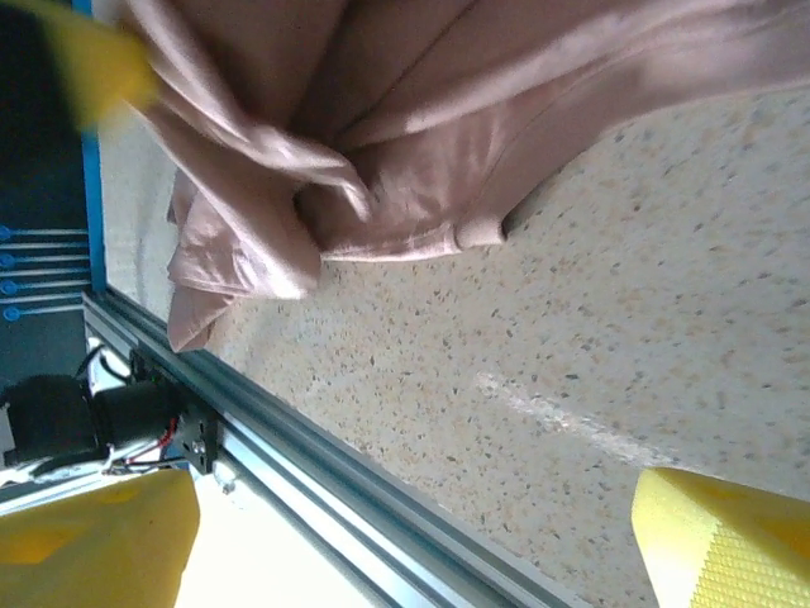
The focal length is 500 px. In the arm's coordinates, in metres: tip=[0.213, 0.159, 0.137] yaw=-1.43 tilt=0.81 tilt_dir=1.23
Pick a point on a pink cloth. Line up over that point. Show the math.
Pink cloth: at (352, 129)
Spot straight below the gripper: (644, 368)
Gap right in the image ≈ -0.148 m
Gap up in the image ≈ 0.109 m
Image right, in the arm's axes = (cos(yaw), sin(yaw)) = (cos(-1.43), sin(-1.43)) = (0.140, -0.990)
Image up, in the arm's axes = (-sin(yaw), cos(yaw)) = (0.990, 0.140)
Move = gap right × image right + gap up × image up = -0.148 × (0.140, -0.990) + 0.109 × (0.990, 0.140) = (0.087, 0.162) m
Target = tip + move = (0.213, 0.159) + (0.087, 0.162) = (0.300, 0.321) m
Distance to move = √(0.087² + 0.162²) = 0.184 m
Lined up before moving (within 0.02 m)? 0.184 ≥ 0.02, so no
